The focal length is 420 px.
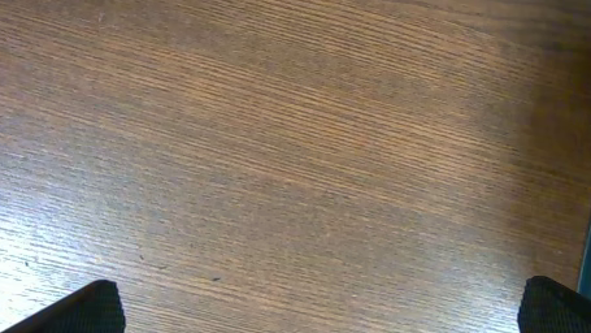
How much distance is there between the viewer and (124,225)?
231mm

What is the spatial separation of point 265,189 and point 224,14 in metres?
0.093

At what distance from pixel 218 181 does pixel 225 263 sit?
44 mm

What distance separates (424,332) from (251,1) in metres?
0.197

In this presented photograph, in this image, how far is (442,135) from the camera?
216 mm

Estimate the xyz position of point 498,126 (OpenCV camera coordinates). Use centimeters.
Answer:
(10.6, -2.1, 21.3)

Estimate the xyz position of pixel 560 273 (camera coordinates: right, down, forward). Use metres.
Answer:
(0.142, 0.058, 0.218)

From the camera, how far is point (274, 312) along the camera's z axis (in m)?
0.230

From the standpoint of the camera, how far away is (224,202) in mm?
226

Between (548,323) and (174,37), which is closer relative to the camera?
(548,323)

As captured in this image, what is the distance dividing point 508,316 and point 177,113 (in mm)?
207

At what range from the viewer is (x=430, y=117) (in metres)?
0.215

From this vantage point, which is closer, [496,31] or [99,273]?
[496,31]

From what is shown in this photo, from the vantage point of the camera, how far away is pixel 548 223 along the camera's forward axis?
21.6 cm

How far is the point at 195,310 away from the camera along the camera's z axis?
23.2 cm

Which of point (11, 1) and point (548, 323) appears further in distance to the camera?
point (11, 1)

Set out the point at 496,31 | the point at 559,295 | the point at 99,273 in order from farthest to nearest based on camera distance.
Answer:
the point at 99,273 > the point at 496,31 > the point at 559,295

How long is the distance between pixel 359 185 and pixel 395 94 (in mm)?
51

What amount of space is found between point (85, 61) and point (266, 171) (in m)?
0.110

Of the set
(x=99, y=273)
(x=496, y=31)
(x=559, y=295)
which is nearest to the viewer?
(x=559, y=295)

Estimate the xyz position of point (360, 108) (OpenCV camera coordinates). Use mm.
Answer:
(34, -30, 217)

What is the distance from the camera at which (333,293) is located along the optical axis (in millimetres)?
227

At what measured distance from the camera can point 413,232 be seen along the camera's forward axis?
0.725ft
